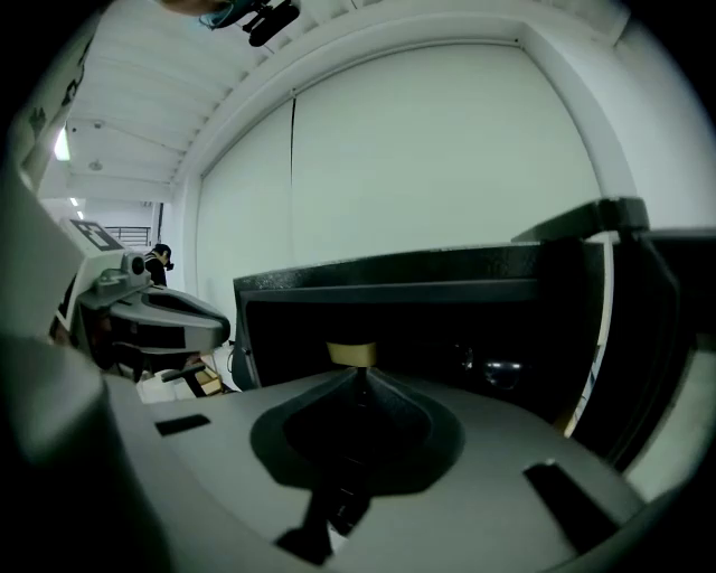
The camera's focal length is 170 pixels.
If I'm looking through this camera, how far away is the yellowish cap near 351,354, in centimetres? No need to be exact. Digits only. 28
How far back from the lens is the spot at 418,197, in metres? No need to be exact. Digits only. 0.69
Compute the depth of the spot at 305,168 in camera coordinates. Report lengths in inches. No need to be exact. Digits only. 35
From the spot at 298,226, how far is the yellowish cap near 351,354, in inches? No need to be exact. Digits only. 36
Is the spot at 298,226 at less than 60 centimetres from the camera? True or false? false
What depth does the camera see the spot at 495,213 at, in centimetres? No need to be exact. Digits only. 57
